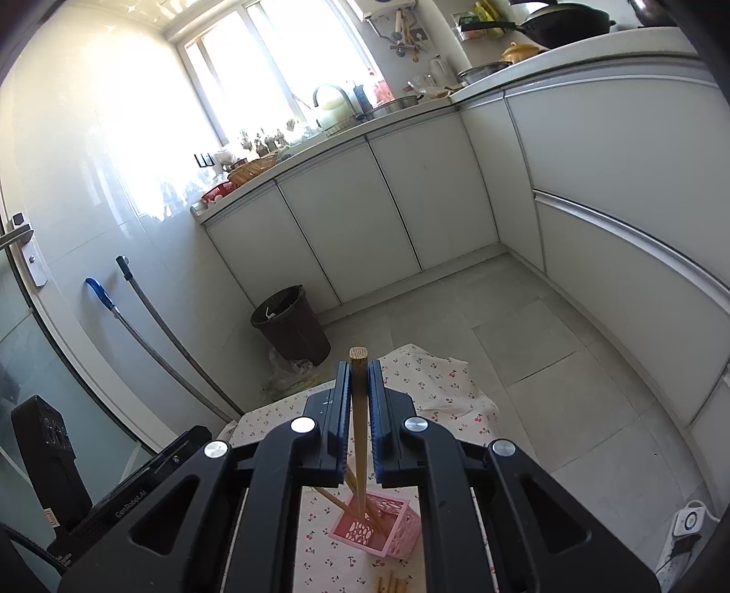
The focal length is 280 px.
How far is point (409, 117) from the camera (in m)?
0.918
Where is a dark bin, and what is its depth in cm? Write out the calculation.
Location: (295, 332)
Endpoints: (269, 341), (317, 319)
Span in pixels = sqrt((317 - 269)**2 + (341 - 319)**2) = 53 px
True span ~ 21.6 cm
Distance = focal length * true span / span in pixels = 280 * 21.6 / 53 = 114.1 cm
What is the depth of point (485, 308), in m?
1.000
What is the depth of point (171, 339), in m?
0.660
